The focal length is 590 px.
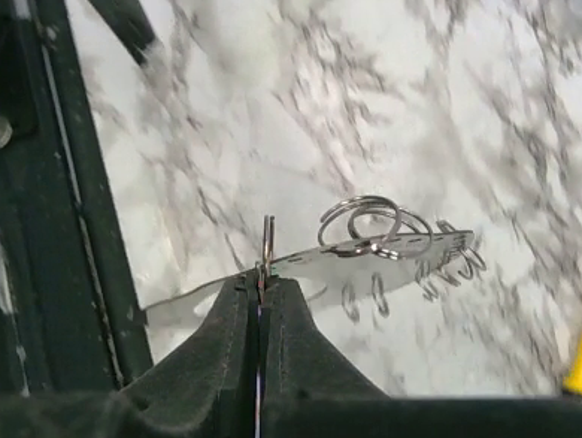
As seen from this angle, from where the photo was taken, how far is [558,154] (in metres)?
0.413

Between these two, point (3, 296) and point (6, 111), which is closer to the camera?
point (3, 296)

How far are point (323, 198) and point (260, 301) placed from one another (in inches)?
12.18

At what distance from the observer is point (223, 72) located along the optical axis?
460 millimetres

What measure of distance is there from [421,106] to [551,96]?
0.094 metres

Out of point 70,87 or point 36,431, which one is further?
point 70,87

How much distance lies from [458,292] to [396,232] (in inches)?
2.31

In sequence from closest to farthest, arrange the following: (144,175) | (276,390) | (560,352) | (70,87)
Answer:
(276,390) < (560,352) < (144,175) < (70,87)

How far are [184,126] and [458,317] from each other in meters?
0.247

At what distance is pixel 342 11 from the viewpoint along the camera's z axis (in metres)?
0.460

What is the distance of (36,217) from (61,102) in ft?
0.323

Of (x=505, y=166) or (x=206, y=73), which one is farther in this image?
(x=206, y=73)

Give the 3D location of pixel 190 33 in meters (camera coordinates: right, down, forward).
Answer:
(-0.082, -0.150, 0.473)

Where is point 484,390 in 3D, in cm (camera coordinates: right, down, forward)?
(12.7, 11.2, 38.3)

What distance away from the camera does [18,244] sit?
44.7cm

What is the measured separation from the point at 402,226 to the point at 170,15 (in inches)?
10.06

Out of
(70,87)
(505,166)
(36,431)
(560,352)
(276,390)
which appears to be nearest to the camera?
(36,431)

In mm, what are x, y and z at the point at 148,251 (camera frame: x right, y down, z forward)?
(-105, 24, 434)

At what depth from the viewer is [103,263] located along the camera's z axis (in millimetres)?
441

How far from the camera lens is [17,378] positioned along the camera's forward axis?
0.422 meters

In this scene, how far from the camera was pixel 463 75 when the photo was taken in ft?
1.428

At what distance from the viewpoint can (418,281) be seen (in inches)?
15.92

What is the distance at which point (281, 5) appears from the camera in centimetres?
46.8
